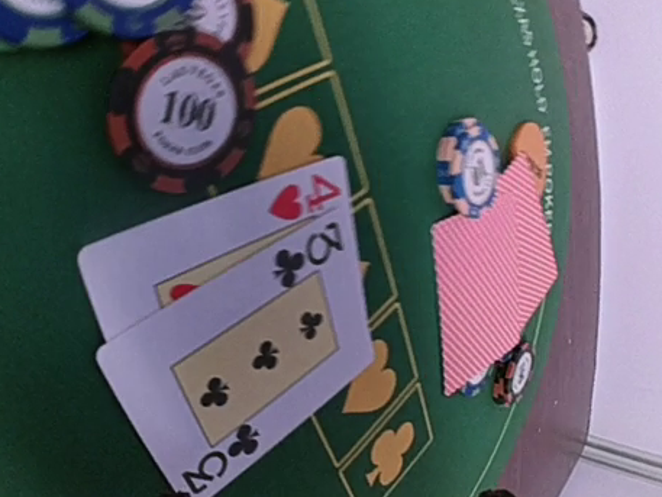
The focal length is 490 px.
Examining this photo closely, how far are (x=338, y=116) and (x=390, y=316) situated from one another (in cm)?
7.9

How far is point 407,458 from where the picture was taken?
0.215 meters

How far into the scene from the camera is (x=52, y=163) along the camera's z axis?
94mm

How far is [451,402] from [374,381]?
0.239 feet

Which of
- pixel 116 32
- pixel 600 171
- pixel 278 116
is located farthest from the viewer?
pixel 600 171

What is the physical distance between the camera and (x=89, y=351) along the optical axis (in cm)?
10.5

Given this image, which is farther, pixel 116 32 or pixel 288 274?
pixel 288 274

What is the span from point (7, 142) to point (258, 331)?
0.086 metres

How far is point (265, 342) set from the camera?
144mm

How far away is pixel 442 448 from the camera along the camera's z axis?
240 mm

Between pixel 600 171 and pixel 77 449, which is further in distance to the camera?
pixel 600 171

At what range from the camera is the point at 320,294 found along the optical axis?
0.518 ft

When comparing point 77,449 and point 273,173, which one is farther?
point 273,173

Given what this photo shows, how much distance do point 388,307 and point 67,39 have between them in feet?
0.469

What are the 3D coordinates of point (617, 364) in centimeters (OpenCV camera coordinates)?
(35.2, 14.0, 52.1)

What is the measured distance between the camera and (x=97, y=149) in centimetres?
10.1

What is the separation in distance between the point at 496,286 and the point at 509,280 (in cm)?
1.1

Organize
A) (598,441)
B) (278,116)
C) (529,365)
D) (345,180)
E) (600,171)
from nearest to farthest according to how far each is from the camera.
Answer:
(278,116), (345,180), (529,365), (600,171), (598,441)

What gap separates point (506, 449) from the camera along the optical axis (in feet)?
1.039

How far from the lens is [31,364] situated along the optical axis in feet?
0.311

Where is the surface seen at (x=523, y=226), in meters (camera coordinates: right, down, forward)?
(0.100, -0.012, 0.243)

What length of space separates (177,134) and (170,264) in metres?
0.032

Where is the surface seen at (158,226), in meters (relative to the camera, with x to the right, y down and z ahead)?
(-0.042, -0.005, 0.114)
